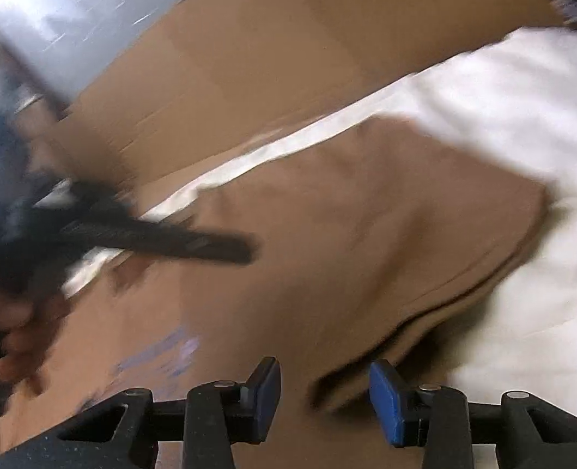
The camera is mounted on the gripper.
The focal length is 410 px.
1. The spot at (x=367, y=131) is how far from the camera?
around 342 millimetres
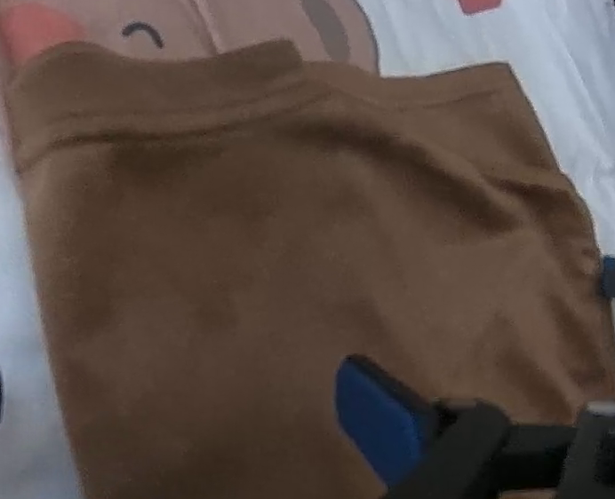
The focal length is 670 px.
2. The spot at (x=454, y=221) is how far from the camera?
around 270 millimetres
